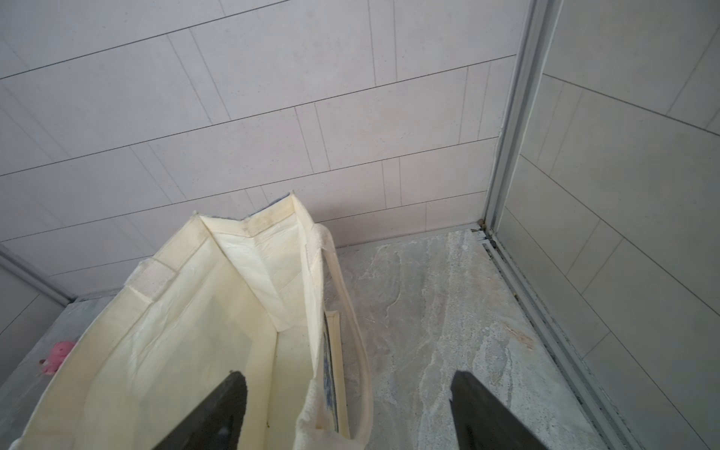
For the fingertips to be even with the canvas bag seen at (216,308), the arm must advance 21.2 centimetres.
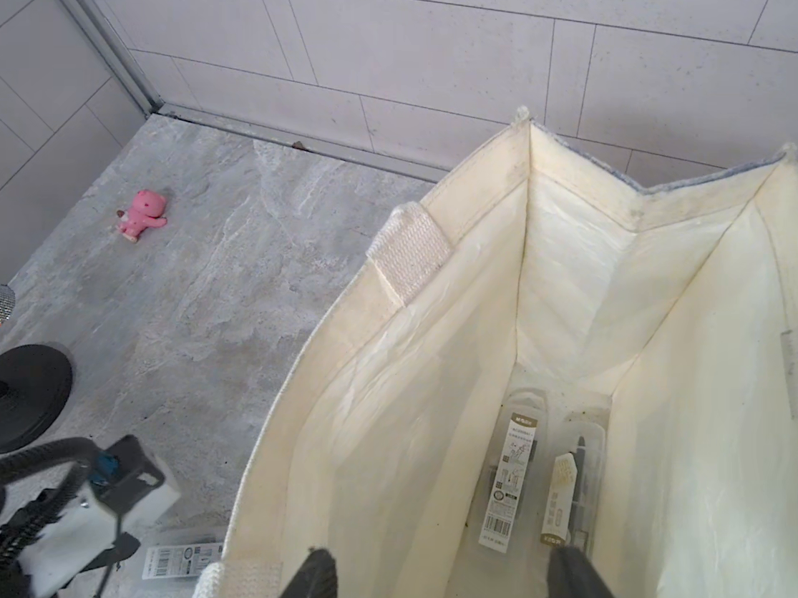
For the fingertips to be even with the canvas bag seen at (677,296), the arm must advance 23.2 centimetres.
